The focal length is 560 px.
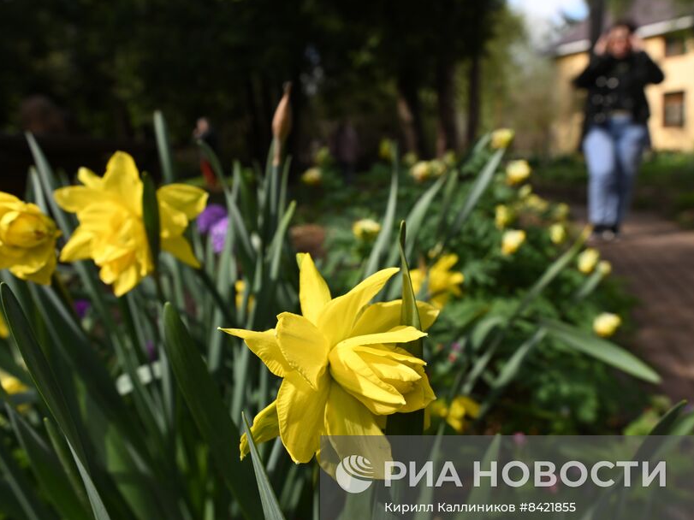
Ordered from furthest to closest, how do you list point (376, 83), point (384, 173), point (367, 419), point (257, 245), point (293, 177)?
point (376, 83) → point (384, 173) → point (293, 177) → point (257, 245) → point (367, 419)

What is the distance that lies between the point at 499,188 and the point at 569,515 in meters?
1.22

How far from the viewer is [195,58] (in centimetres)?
945

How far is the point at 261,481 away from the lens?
400 millimetres

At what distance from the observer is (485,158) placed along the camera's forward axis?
181 cm

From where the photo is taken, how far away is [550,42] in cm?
2290

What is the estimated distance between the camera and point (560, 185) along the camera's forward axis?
861 centimetres

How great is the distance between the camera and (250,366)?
32.0 inches

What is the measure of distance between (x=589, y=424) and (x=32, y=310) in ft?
4.63

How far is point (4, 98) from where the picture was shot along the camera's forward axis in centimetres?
1149

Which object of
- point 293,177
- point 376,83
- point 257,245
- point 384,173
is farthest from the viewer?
point 376,83

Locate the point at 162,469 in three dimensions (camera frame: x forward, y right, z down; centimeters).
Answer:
(73, -24, 27)

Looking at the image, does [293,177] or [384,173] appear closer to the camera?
[293,177]

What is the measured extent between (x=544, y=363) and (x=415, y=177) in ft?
3.11

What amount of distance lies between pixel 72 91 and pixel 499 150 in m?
14.1

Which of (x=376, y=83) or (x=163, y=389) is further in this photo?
(x=376, y=83)

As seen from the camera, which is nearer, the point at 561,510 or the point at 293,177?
the point at 561,510

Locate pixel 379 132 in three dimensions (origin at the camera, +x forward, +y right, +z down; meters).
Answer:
(17.85, 1.03, -4.19)

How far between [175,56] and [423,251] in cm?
985

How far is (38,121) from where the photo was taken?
12.6ft

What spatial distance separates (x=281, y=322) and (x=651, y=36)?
2250 cm

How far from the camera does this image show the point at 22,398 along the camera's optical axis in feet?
2.59

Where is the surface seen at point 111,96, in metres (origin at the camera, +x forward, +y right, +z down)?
(12.60, -5.57, -3.88)
